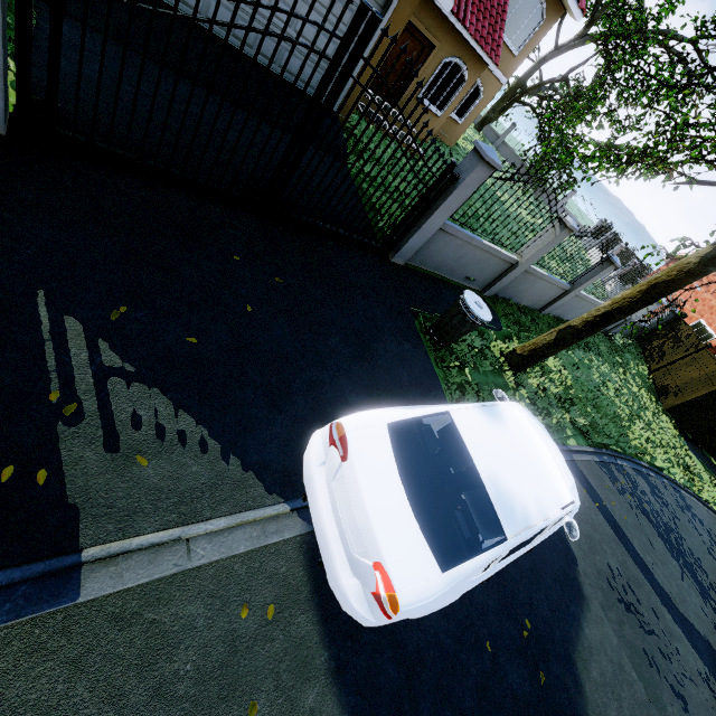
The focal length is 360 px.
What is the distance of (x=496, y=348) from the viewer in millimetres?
7945

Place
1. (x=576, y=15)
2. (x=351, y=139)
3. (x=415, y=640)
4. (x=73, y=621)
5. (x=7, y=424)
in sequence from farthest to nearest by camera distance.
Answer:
(x=576, y=15) > (x=351, y=139) > (x=415, y=640) > (x=7, y=424) > (x=73, y=621)

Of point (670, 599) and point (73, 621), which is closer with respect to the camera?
point (73, 621)

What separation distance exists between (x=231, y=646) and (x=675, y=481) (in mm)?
13773

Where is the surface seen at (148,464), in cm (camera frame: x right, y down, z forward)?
(-167, 85, 284)

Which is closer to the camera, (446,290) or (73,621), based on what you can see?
(73,621)

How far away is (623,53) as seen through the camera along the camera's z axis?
18.2 meters

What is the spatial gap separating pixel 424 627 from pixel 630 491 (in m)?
7.74

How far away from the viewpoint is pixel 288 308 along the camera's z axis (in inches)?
184

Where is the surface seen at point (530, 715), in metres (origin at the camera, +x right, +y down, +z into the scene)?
(1.79, 3.70, 3.70)

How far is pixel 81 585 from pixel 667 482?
1407cm

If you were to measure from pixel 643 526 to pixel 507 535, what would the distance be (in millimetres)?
7505

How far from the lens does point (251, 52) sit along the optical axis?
7.22 m

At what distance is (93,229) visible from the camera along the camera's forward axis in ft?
11.7

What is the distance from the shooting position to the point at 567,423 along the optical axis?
8422mm

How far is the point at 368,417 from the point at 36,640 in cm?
250

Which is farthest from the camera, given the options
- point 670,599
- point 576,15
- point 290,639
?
point 576,15

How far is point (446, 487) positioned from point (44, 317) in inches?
145

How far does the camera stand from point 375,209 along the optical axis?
8008 millimetres

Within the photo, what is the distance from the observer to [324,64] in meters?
7.80

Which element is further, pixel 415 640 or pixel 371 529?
pixel 415 640

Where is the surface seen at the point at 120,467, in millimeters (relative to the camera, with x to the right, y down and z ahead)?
(-1809, 830, 2725)

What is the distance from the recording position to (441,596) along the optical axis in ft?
8.71
